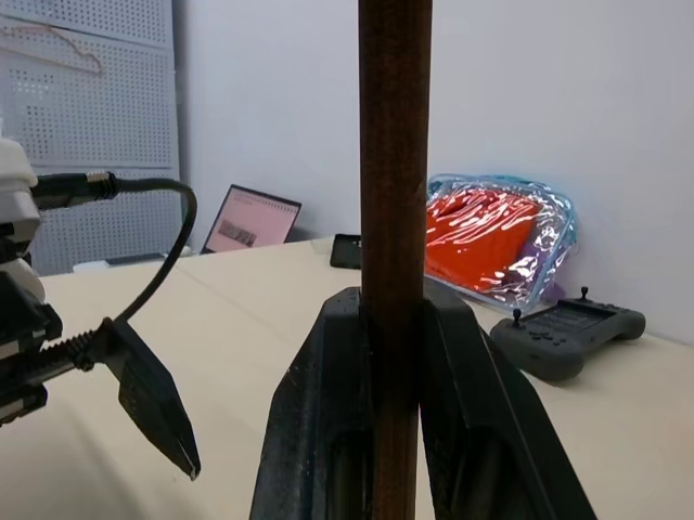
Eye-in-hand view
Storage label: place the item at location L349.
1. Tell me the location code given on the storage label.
The location code is L349.
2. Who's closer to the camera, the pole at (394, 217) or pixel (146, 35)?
pole at (394, 217)
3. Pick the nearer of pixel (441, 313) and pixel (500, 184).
pixel (441, 313)
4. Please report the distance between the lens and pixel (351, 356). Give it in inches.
2.7
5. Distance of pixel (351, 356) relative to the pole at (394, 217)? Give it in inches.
1.0
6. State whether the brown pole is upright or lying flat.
Upright
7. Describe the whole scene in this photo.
A black gripper holds a dark brown wooden pole upright in front of a pale tabletop. On the table are a grey controller with two small joysticks, a clear bag with something red inside, a small black object and a desk calendar. Part of another robotic arm with a black cable is at the left, with a white wall and perforated panels behind.
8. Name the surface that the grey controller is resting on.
A pale tabletop
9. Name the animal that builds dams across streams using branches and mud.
The beaver
